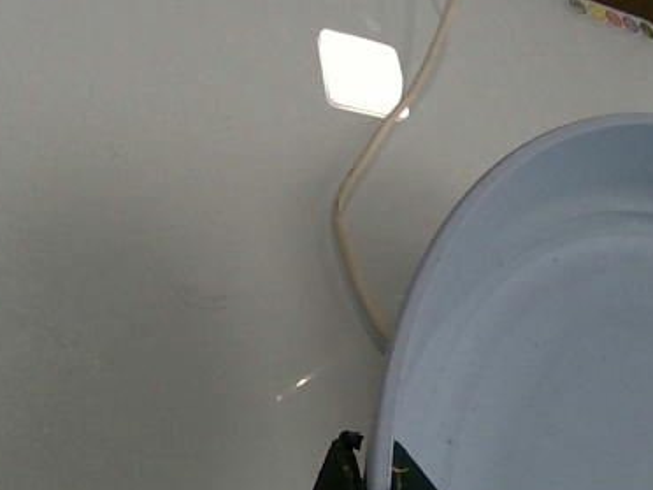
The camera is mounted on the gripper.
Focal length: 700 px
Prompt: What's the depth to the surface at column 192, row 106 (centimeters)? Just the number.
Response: 46

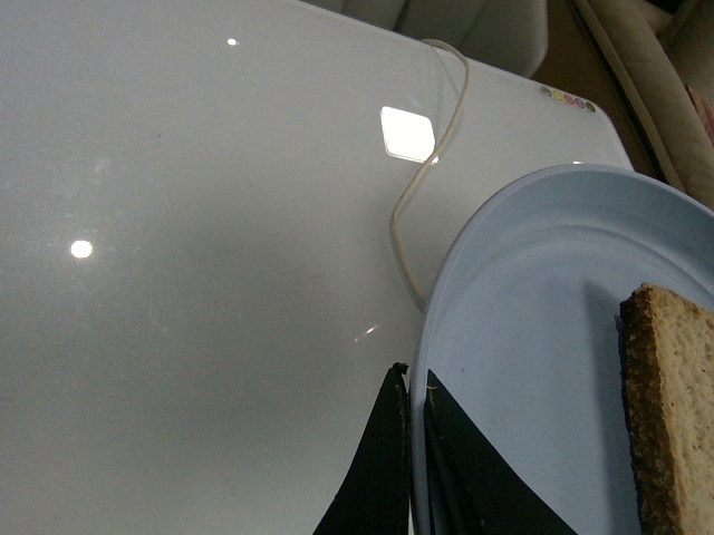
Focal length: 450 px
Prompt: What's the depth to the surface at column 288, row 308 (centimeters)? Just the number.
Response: 37

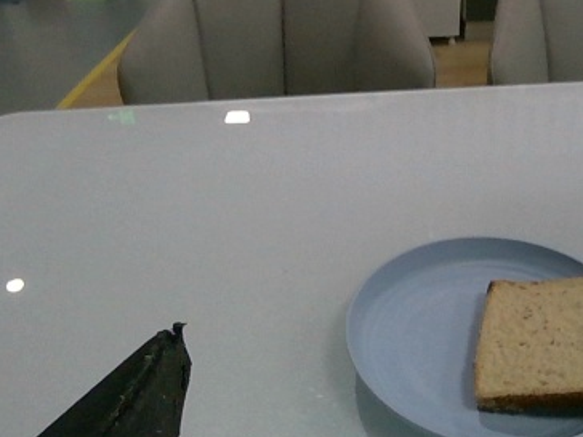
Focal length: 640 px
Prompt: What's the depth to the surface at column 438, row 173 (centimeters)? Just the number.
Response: 64

